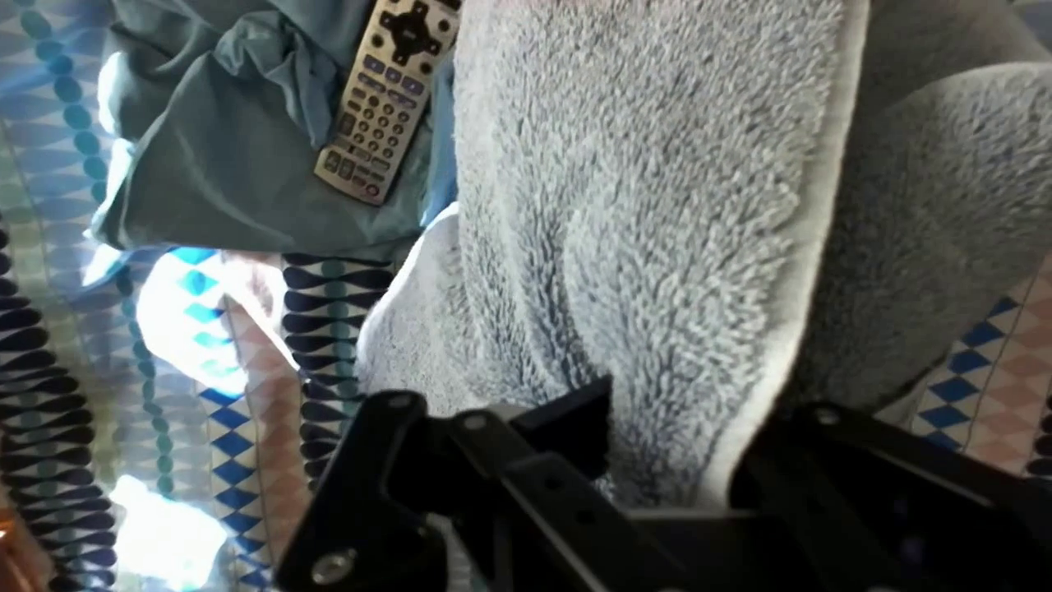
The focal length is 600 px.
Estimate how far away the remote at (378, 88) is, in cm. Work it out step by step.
Real size ≈ 5.4 cm
Edge pixels: (348, 76), (427, 108)
Size in the image = √((427 − 348)² + (108 − 76)²) = 85 px
Distance from the camera = focal length × real size ÷ size in the image = 600 × 5.4 ÷ 85 = 38.1 cm
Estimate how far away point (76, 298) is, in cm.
49.6
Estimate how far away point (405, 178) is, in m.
0.422
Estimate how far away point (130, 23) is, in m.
0.391
